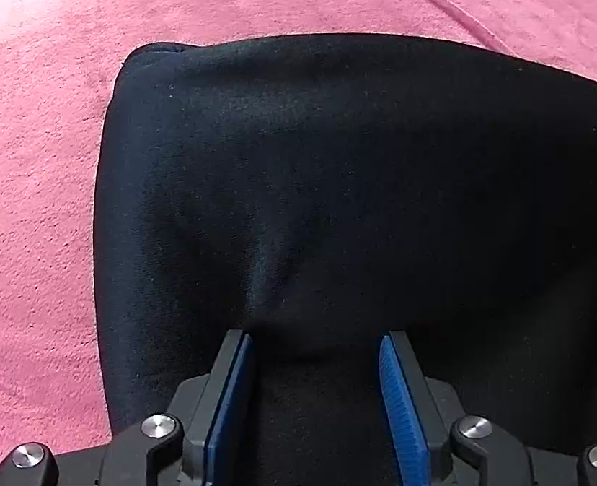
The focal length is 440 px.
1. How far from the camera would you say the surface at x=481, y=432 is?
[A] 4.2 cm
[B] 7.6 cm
B
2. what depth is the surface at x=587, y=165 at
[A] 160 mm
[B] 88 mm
A
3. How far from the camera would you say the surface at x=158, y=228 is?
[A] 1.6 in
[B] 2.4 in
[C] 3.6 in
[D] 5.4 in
D
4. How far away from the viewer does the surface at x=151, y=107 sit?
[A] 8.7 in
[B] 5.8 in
B
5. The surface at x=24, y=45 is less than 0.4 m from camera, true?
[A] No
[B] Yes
B
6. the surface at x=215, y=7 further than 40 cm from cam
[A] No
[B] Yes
A
